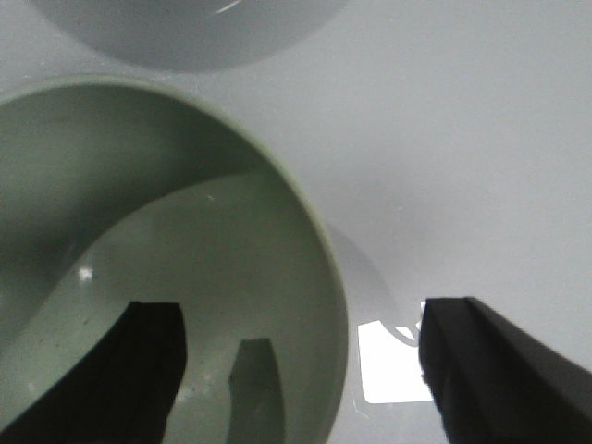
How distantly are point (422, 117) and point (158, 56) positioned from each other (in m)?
0.107

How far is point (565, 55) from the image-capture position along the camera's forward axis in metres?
0.177

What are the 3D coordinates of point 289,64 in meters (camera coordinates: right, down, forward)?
(-0.002, -0.058, 0.180)

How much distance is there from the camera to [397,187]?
18.0 centimetres

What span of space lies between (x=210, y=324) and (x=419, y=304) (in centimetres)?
8.3

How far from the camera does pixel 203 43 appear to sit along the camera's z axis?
18.1 centimetres

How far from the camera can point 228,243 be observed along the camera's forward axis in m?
0.179

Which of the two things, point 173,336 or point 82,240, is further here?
point 82,240

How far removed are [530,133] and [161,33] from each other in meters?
0.150

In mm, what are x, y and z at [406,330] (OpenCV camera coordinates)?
(45, 47, 182)

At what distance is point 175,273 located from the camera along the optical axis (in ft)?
0.593

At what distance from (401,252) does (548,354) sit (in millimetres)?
101

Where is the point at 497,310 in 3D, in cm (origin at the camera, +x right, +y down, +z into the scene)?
(8.0, 3.9, 18.0)

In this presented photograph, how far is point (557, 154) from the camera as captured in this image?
7.01 inches

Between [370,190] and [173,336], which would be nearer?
[173,336]

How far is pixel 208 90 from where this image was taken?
0.595 ft

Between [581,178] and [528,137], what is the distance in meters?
0.026

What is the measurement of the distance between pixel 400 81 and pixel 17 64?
15.3 centimetres

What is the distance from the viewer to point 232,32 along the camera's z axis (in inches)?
7.12

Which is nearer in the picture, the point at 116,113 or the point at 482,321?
the point at 482,321

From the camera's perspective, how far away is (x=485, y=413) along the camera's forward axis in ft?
0.240
